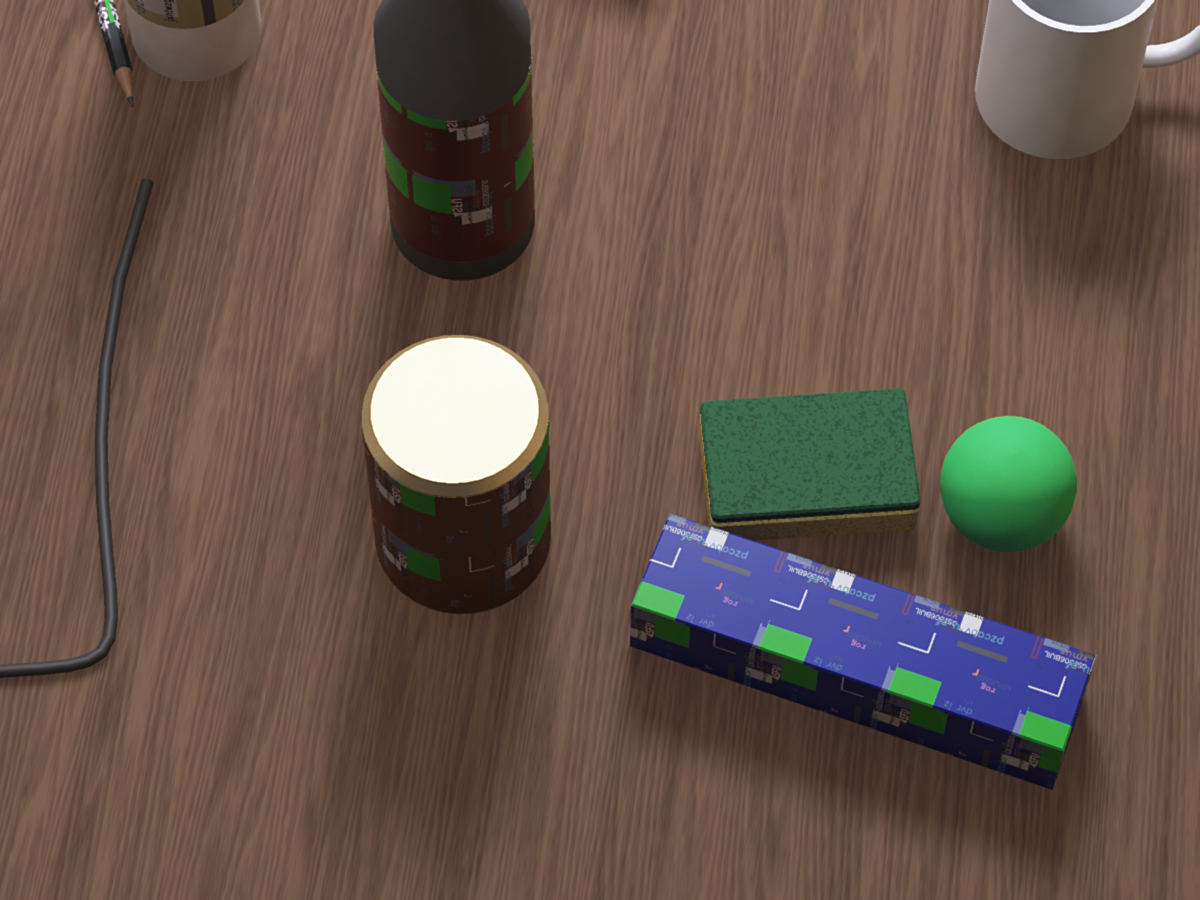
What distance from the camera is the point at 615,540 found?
4.827ft

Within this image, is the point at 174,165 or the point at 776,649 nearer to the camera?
the point at 776,649

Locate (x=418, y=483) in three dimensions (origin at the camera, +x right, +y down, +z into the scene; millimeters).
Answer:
(-71, 13, 1361)

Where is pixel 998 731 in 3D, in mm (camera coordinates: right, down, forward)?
(159, 112, 1388)

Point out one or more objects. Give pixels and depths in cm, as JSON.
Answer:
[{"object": "ball", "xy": [1008, 484], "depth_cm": 142.4}, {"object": "can", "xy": [458, 473], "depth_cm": 136.1}]

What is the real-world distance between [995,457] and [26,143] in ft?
1.529

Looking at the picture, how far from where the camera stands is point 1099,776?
1418 millimetres

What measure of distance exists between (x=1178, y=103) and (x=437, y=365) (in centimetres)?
40.2

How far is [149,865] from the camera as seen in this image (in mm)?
1398

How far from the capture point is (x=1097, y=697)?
143.6 centimetres

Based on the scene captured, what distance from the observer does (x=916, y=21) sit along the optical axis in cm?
160.5

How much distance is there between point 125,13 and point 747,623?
1.431ft

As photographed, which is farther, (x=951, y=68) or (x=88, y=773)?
(x=951, y=68)

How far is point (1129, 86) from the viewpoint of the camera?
154.1cm

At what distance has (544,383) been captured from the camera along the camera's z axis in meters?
1.509

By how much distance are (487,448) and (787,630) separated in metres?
0.146

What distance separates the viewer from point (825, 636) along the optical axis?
1.406 metres
